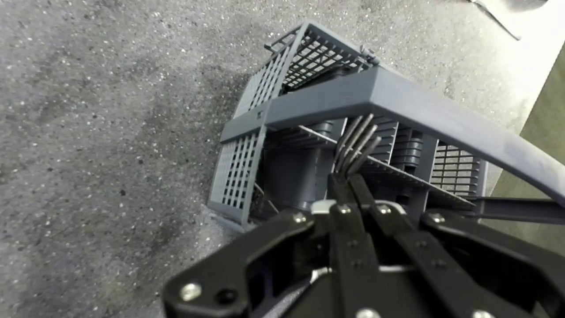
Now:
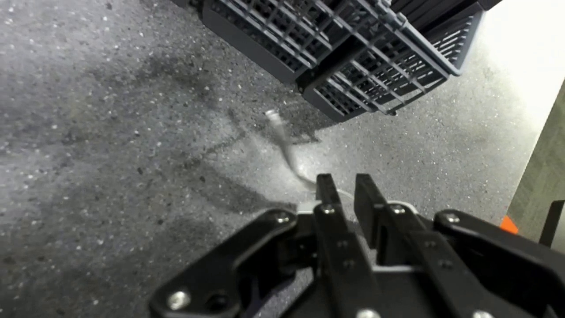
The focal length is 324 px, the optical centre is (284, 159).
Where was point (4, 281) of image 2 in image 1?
out of view
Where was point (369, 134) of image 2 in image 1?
hidden
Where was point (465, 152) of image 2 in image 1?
hidden
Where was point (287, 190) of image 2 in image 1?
hidden
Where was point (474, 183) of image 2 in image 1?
hidden
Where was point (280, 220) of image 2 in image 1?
on the gripper
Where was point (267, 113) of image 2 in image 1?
hidden
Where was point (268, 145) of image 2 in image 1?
hidden
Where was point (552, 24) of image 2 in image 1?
[516, 73]
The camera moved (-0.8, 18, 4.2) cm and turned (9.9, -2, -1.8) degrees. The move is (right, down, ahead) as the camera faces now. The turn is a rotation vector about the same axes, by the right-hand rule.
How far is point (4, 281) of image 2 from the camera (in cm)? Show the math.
Match in image 1: out of view, so can't triangulate
Estimated depth ≈ 17.7 cm
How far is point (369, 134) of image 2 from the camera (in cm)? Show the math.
Match in image 1: hidden, so can't triangulate
Estimated depth ≈ 31.1 cm
